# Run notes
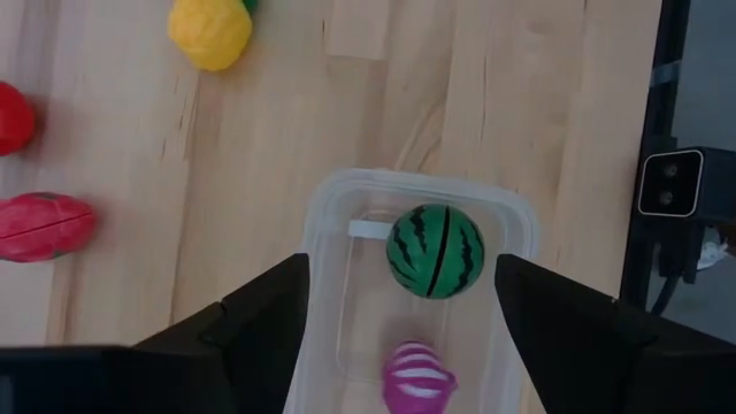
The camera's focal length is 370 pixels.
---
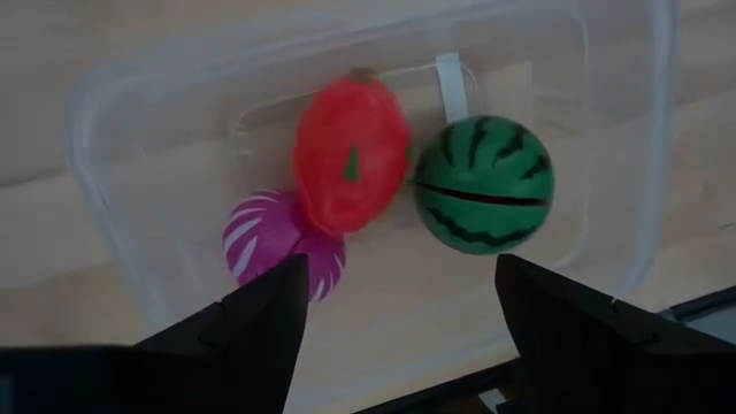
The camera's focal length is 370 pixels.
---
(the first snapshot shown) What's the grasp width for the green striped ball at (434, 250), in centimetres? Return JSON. {"estimate_cm": 5.8}
